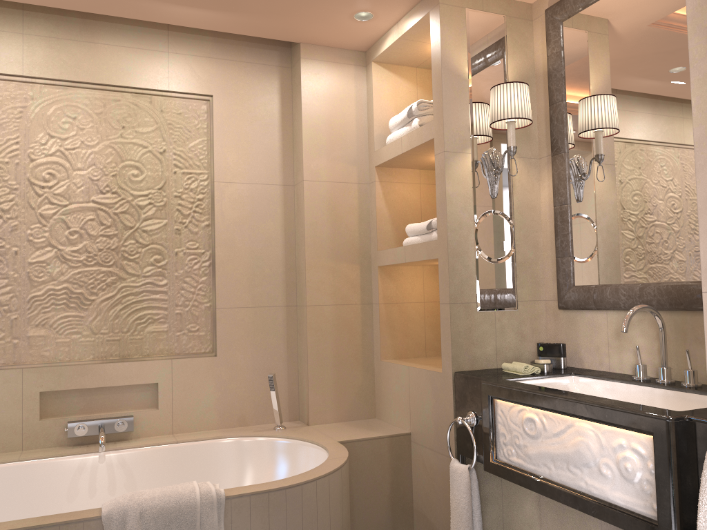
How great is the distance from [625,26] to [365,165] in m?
1.41

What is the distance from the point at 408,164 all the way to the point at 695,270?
1525mm

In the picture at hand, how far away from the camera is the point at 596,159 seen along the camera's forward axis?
95.7 inches

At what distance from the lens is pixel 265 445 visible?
2870mm

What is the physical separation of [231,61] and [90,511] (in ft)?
7.32

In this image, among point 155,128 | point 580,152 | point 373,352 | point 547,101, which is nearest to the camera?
point 580,152

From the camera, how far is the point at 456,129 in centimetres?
261

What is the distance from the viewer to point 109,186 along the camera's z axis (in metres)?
2.93

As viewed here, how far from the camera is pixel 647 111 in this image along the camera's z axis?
221 cm

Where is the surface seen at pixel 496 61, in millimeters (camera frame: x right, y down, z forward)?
(629, -901, 2703)

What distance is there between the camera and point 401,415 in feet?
9.66

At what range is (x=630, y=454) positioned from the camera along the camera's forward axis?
166 centimetres

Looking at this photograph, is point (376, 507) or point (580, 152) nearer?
point (580, 152)

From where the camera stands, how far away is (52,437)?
2747mm

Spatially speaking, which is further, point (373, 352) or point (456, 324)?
point (373, 352)

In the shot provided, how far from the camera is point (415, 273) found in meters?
3.27

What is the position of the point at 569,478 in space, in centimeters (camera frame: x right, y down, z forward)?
(66, 65, 188)

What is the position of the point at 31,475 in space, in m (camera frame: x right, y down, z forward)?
(-1.34, 0.88, 2.55)

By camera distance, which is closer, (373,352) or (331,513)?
(331,513)

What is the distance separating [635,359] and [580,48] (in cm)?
127

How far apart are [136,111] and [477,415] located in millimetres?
2134

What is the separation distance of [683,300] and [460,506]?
3.56 ft

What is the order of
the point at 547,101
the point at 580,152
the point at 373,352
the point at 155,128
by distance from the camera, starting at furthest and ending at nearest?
the point at 373,352
the point at 155,128
the point at 547,101
the point at 580,152
